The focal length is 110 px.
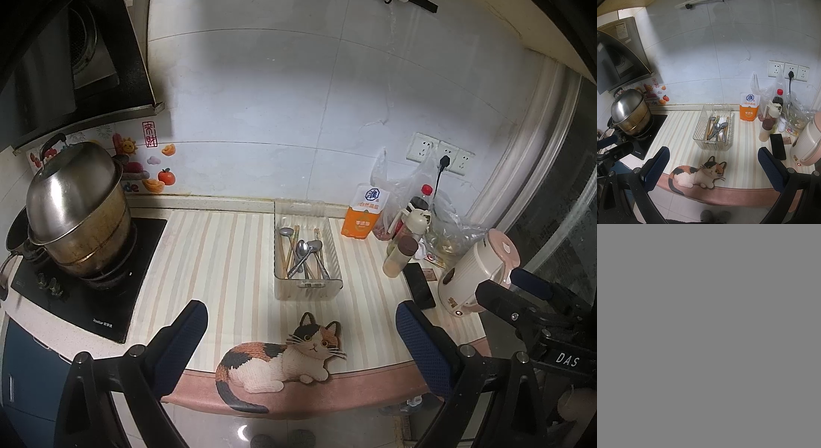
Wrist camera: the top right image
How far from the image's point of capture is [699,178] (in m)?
0.421

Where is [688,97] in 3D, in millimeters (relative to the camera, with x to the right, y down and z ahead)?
(-143, -100, 729)

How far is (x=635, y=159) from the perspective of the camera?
1.781 ft

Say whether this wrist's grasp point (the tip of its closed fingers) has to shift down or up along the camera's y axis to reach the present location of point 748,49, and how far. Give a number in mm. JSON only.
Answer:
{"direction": "up", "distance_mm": 343}

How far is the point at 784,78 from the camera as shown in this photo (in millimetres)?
415

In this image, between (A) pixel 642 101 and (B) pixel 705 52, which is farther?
(A) pixel 642 101

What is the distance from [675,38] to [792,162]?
2.837ft

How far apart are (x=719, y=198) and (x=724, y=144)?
24.0 centimetres

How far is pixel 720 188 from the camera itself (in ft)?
1.211

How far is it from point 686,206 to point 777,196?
1053 millimetres

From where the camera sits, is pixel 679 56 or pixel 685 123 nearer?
pixel 679 56

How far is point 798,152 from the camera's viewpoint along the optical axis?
1.043 feet

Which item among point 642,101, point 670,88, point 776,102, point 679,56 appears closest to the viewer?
point 776,102

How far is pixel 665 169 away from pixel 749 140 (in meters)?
0.467

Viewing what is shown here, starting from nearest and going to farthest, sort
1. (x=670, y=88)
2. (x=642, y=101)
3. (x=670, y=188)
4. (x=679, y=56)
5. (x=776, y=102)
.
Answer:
(x=670, y=188)
(x=776, y=102)
(x=679, y=56)
(x=642, y=101)
(x=670, y=88)

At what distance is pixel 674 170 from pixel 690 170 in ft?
0.289

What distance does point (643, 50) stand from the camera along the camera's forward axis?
1.669 ft

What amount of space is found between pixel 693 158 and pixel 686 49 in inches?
22.29

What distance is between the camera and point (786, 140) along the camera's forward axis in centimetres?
45.5

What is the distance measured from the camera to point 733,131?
1.902 feet

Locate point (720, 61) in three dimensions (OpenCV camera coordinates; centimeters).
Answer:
(5.4, -26.1, 50.4)

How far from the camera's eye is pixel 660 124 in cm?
73.4

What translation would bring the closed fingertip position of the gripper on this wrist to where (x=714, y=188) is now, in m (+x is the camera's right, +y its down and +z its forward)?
(0.016, 0.282, 0.248)

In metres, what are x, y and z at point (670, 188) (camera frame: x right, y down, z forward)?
(-0.191, 0.363, 0.392)

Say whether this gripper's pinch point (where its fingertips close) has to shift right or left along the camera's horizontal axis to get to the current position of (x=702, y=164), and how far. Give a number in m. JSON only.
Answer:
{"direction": "left", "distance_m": 0.040}

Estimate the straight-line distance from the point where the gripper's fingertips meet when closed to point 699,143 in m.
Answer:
0.375

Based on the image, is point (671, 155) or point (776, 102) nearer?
point (776, 102)
